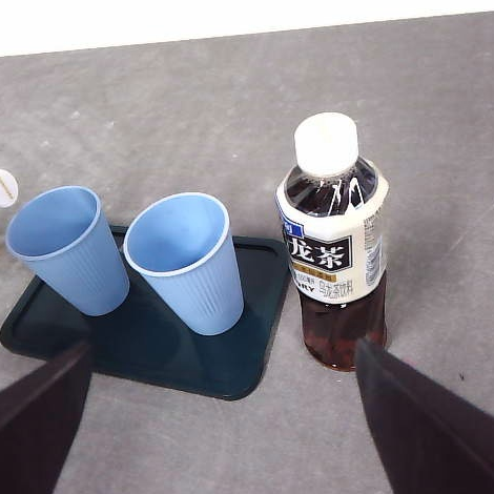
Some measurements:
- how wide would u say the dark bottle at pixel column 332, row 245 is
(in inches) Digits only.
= 2.1
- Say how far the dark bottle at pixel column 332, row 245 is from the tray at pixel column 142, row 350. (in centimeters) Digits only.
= 22.6
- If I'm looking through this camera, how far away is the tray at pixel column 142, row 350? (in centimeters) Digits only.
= 41.3
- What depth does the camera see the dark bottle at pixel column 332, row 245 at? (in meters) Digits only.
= 0.253
